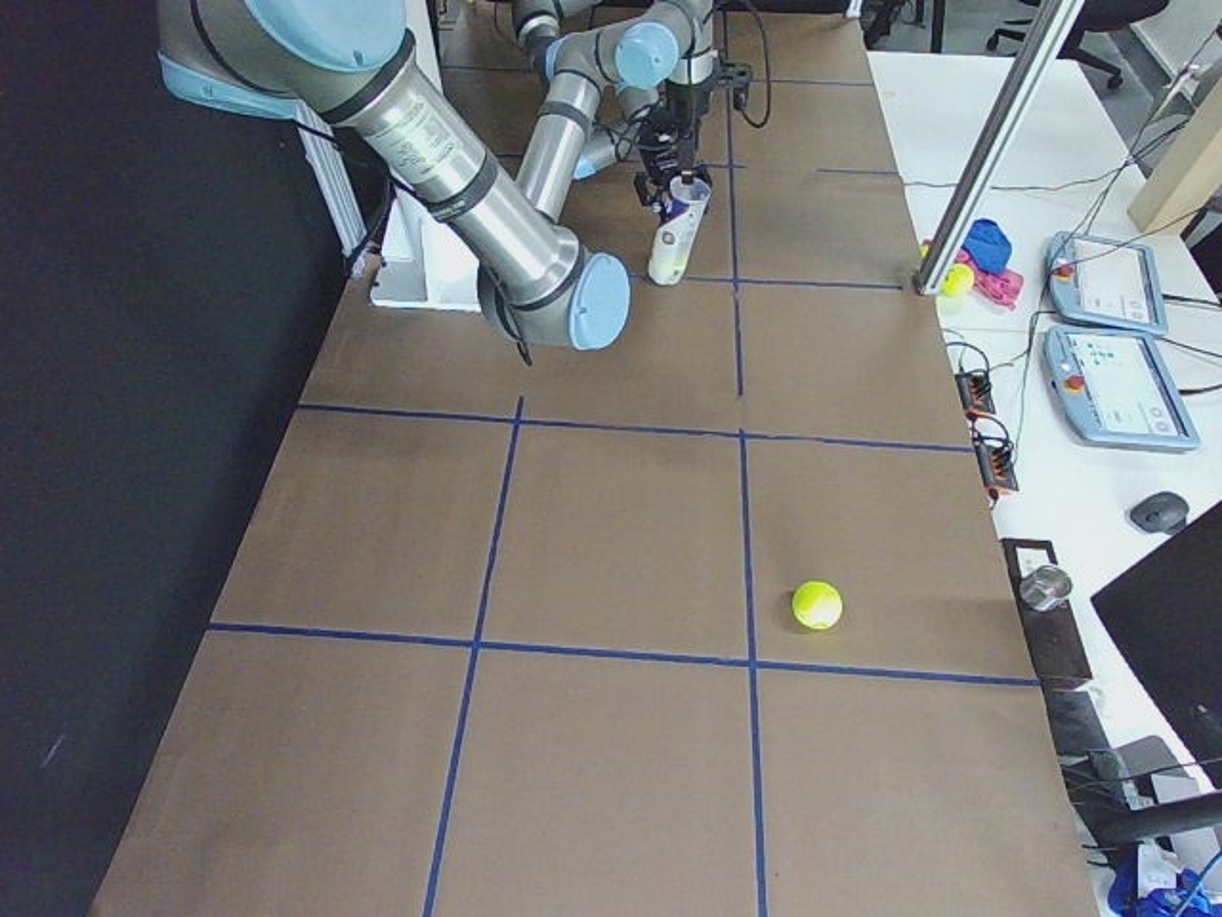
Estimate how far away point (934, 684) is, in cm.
99.0
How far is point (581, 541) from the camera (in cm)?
111.9
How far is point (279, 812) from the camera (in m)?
0.90
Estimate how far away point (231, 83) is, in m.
0.64
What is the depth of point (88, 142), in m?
0.82
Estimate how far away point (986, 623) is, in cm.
104.2
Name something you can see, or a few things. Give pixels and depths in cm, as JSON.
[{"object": "black monitor", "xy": [1163, 614], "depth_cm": 88.6}, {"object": "small metal cup", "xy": [1045, 587], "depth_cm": 108.6}, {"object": "aluminium frame post", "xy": [1039, 48], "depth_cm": 103.3}, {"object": "black orange connector strip", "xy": [995, 459], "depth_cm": 128.8}, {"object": "blue cloth", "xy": [988, 245], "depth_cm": 166.9}, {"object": "black computer mouse", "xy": [1158, 511], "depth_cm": 124.2}]
